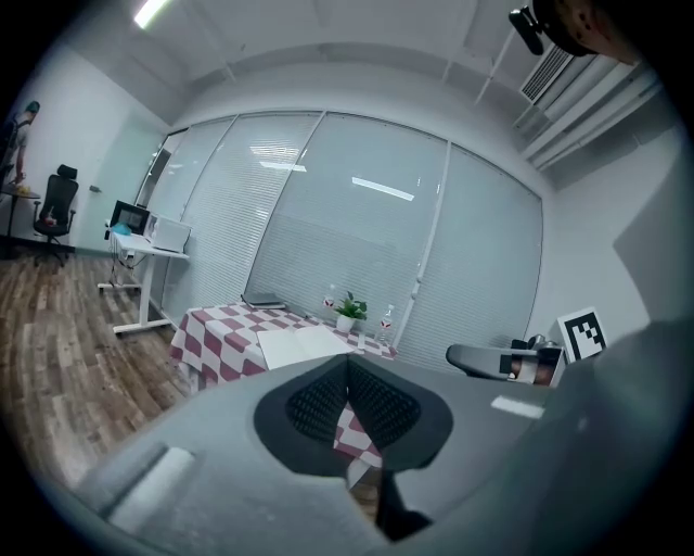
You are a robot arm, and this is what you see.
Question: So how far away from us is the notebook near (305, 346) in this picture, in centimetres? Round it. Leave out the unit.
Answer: 54

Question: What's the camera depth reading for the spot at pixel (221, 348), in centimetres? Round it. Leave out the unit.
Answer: 42

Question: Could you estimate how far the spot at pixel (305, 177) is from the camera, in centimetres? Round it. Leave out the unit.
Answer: 108

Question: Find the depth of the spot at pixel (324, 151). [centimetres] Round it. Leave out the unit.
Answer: 108

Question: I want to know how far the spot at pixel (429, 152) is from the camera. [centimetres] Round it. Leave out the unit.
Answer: 103

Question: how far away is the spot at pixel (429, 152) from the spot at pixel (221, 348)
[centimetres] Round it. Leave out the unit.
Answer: 171

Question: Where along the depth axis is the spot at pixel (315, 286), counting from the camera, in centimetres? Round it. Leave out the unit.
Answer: 104

